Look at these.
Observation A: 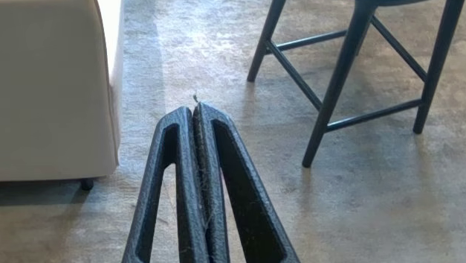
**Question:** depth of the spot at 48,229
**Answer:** Around 1169 millimeters.

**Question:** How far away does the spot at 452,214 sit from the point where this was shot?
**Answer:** Around 1351 millimeters.

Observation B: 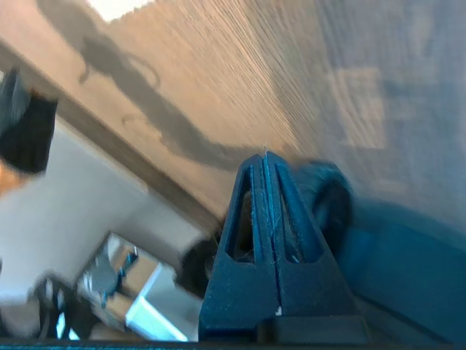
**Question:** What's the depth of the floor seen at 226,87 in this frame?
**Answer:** Around 412 millimeters.

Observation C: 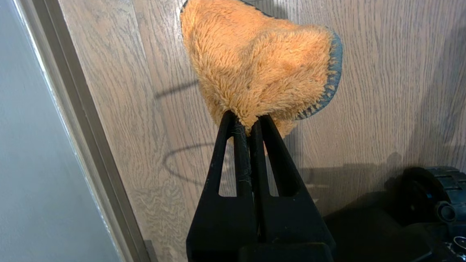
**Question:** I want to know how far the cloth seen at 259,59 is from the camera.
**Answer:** Around 127 millimeters.

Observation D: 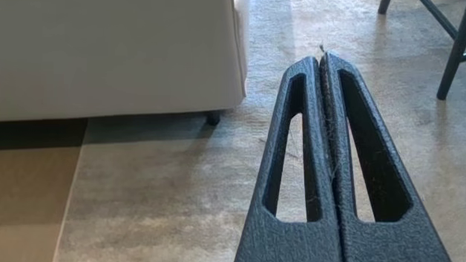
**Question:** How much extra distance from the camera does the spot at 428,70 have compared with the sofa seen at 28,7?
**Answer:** Around 418 millimeters.

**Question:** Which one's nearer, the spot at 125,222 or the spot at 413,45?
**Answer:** The spot at 125,222.

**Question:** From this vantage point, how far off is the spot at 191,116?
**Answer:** Around 1298 millimeters.

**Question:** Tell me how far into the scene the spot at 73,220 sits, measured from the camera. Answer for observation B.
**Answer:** Around 808 millimeters.

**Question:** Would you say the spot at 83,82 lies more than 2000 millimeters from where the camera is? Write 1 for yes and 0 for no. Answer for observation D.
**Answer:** 0

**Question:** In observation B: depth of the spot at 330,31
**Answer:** Around 262 millimeters.

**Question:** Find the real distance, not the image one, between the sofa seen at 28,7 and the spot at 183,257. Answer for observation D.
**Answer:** Around 598 millimeters.

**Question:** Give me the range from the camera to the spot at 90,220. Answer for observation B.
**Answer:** Around 840 millimeters.

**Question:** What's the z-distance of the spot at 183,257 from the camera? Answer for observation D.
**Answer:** Around 1084 millimeters.

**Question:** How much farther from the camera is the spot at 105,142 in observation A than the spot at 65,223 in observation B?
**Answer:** 240 millimeters.

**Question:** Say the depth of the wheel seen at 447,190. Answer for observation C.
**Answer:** Around 423 millimeters.

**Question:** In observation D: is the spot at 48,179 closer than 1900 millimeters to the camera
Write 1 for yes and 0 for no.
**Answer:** 1

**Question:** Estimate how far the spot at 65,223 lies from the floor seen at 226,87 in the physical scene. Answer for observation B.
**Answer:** Around 616 millimeters.

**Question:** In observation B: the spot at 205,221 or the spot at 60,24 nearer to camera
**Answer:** The spot at 60,24.

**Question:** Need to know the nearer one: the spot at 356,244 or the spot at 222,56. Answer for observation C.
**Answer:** The spot at 222,56.

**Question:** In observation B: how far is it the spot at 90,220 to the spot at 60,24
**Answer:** Around 511 millimeters.

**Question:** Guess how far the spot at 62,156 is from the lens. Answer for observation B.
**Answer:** Around 768 millimeters.

